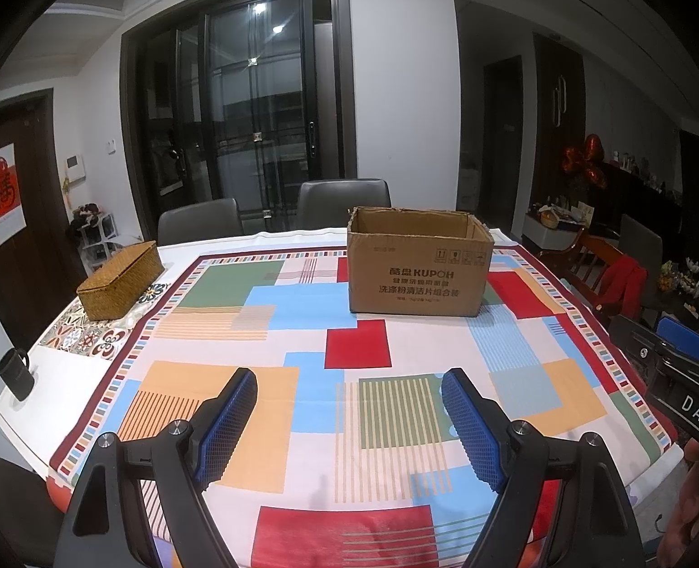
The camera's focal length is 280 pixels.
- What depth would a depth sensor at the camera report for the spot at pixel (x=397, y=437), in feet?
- About 0.9ft
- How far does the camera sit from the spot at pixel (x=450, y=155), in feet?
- About 4.6ft
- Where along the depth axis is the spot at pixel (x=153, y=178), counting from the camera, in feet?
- About 5.2ft
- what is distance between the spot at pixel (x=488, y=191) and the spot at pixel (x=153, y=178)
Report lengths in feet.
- About 11.8ft
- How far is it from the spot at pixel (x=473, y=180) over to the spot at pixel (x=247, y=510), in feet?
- About 12.8ft
